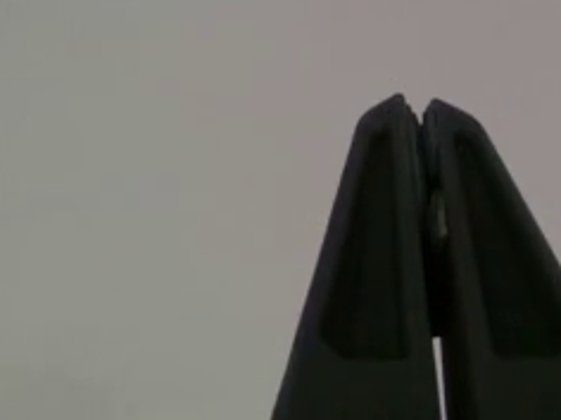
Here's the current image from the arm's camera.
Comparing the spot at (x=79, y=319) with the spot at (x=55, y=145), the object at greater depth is the spot at (x=55, y=145).
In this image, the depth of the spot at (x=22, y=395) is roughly 0.336 m.
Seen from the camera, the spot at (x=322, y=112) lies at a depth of 0.429 m.
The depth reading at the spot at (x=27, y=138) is 0.434 m.
